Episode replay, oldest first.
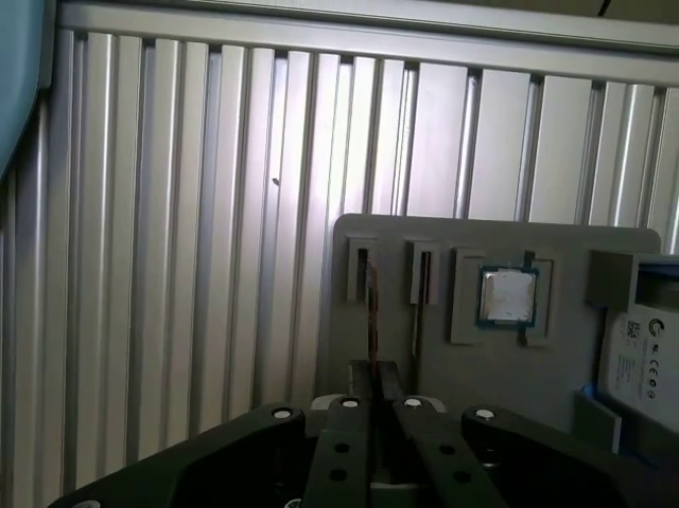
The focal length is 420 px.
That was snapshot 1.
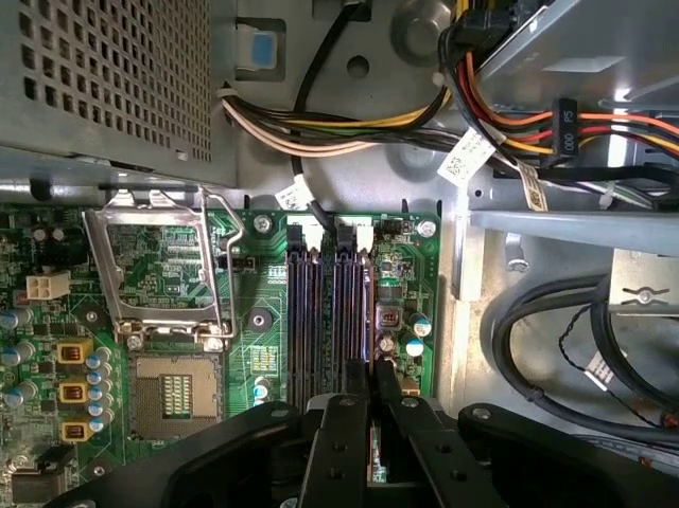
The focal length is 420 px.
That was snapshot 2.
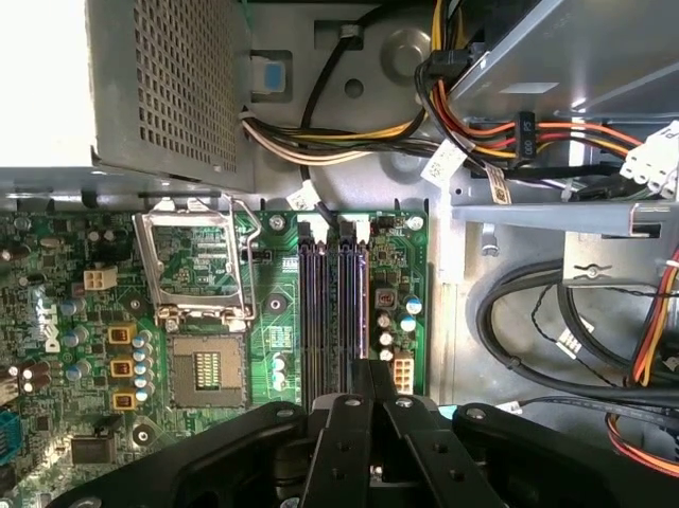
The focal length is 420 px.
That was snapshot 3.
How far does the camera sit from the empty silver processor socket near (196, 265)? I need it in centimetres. 22.1 cm
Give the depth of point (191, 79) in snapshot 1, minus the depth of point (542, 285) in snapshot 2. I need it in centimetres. 5.1 cm
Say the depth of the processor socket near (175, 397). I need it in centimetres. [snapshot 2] 19.3 cm
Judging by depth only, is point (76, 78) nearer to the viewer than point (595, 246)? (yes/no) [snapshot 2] Yes
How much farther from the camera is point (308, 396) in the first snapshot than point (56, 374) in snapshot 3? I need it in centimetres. 4.4 cm
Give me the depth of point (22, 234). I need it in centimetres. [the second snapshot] 18.2 cm
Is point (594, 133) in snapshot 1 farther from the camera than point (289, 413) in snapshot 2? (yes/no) Yes
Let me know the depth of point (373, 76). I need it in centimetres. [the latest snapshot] 22.1 cm
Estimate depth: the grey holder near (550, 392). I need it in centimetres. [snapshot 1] 26.7 cm
